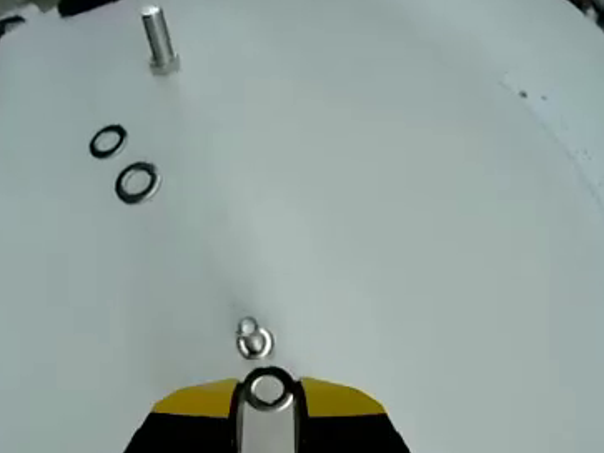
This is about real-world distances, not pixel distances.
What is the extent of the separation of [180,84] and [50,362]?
259mm

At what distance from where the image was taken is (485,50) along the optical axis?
1.214ft

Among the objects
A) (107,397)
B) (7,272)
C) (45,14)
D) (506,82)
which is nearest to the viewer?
(107,397)

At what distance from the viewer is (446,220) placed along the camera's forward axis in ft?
0.819

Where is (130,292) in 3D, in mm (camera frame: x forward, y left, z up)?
(206, 110, -43)

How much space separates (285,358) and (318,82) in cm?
23.6

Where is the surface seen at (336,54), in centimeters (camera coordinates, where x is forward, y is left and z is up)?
(32.7, -4.0, 17.4)

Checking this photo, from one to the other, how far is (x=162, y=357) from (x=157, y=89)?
0.777 ft

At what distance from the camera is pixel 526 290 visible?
22.9 centimetres

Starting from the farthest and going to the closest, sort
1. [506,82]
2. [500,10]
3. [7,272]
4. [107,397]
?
[500,10] > [506,82] > [7,272] > [107,397]

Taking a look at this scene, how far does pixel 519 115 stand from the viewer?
31.7 centimetres

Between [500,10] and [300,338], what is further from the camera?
[500,10]

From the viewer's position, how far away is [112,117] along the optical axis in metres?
0.272

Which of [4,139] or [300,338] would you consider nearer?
[300,338]

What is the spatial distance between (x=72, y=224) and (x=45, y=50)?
300mm

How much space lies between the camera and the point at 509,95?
332 millimetres

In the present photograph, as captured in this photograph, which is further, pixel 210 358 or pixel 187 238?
pixel 187 238

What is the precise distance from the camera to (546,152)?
0.298 meters

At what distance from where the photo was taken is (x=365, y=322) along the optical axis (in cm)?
21.1

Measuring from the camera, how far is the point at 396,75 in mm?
320

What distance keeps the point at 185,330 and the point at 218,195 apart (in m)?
0.097

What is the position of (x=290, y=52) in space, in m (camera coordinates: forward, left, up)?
(0.324, 0.007, 0.175)

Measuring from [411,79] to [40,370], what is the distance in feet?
1.322
